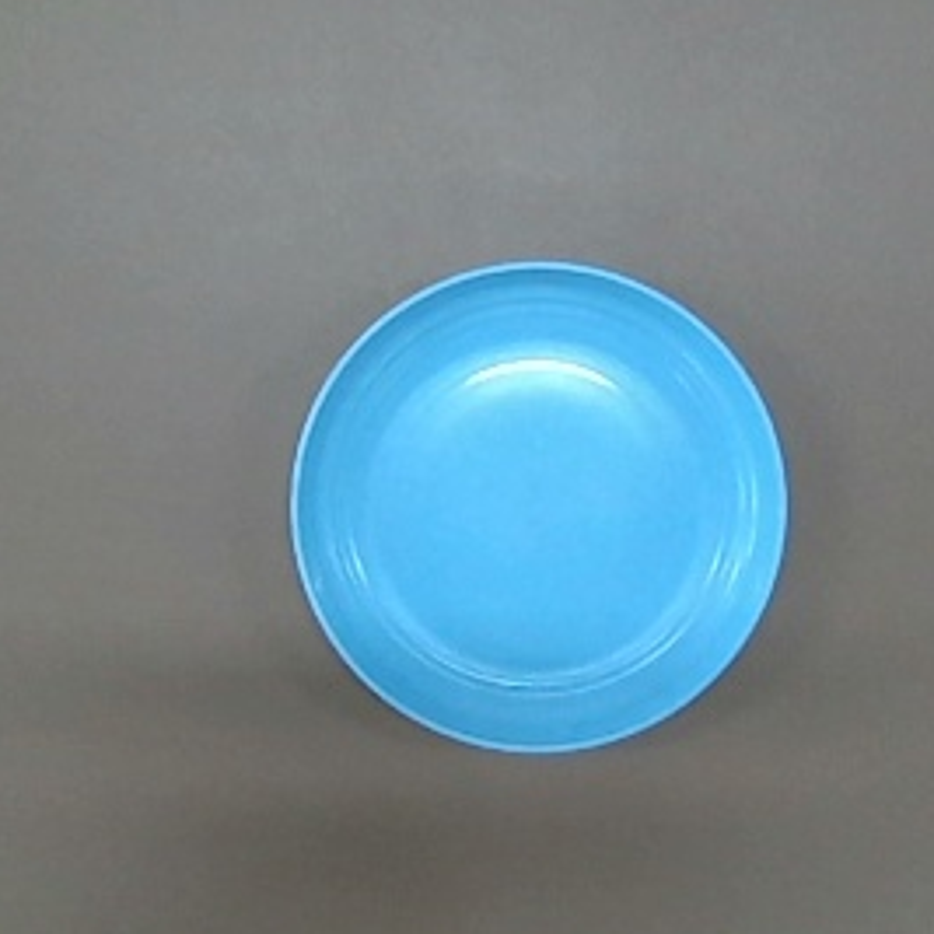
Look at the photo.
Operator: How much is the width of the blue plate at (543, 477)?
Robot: ~19.5cm.
